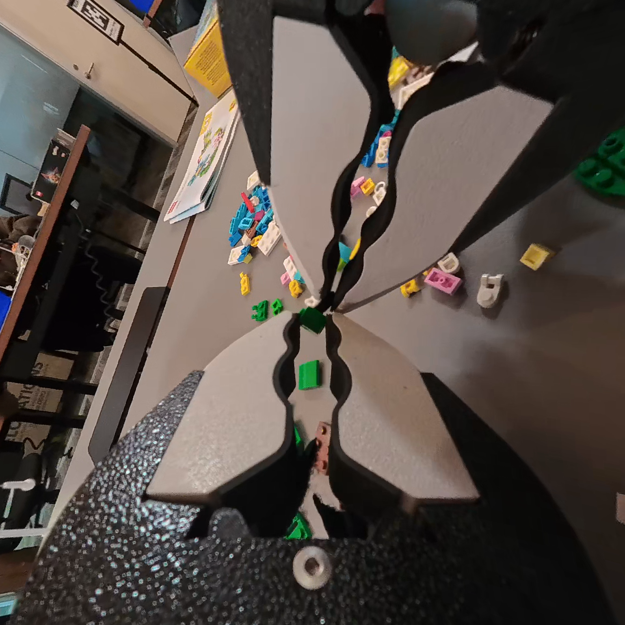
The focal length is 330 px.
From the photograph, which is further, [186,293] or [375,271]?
[186,293]

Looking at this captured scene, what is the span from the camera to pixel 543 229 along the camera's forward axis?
139 mm

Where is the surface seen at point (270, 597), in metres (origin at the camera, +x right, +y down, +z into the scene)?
(-0.006, 0.040, 0.043)

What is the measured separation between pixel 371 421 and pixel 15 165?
13.550 feet

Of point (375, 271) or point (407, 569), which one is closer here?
point (407, 569)

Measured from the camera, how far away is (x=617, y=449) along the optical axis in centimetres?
9.9

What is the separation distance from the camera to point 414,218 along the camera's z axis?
9.7 cm

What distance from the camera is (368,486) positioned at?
0.065 m

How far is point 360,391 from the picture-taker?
0.087m

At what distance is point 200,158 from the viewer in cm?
49.9

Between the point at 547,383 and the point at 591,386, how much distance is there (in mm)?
12

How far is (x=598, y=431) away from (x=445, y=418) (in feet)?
0.217

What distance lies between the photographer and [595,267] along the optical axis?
4.79 inches

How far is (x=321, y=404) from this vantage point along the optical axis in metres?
0.188

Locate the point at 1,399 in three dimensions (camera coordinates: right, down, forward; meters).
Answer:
(-1.348, 0.378, 1.378)

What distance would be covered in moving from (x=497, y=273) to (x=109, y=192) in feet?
6.736

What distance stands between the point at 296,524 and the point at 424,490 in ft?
0.444

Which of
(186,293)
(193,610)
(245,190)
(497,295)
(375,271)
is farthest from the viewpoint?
(186,293)

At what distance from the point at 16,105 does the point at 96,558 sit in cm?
428.7

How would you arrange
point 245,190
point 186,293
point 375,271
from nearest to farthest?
point 375,271 < point 245,190 < point 186,293

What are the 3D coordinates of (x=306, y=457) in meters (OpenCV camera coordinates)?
(-0.003, 0.084, 0.182)

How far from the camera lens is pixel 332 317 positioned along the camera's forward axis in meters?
0.121
